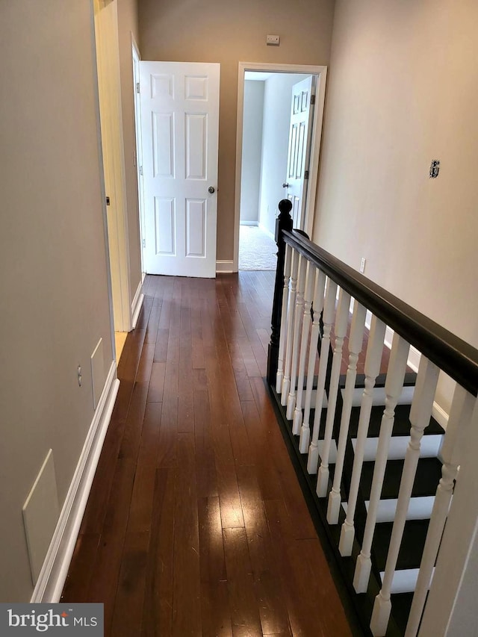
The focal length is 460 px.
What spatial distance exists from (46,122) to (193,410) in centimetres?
154

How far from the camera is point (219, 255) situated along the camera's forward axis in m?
5.16

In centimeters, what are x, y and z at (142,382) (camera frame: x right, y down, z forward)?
(-57, 38, 269)

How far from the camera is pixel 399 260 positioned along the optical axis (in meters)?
3.07

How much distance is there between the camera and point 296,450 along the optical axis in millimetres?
2072

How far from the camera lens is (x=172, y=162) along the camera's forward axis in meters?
4.63

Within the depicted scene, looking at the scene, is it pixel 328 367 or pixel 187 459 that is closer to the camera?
pixel 187 459

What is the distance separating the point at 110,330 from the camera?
8.20 feet

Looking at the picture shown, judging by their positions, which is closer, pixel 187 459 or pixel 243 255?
pixel 187 459

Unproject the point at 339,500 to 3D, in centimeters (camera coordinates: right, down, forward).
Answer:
(35, 64, 160)

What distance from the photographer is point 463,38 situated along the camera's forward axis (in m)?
2.38

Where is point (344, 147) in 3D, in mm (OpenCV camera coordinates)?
(955, -1545, 4141)

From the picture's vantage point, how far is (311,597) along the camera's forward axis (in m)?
1.44

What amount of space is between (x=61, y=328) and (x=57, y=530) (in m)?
0.63

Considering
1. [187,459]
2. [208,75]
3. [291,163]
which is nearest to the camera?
[187,459]

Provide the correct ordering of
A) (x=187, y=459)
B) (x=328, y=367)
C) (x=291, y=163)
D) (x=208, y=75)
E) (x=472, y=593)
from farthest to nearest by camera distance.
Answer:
(x=291, y=163) > (x=208, y=75) > (x=328, y=367) > (x=187, y=459) > (x=472, y=593)

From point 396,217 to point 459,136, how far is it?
77 centimetres

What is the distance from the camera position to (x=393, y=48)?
3.15m

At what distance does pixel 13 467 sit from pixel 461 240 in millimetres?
2269

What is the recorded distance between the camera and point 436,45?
262cm

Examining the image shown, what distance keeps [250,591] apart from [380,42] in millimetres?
3610

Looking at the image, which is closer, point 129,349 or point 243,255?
point 129,349

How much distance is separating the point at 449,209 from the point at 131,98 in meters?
2.56
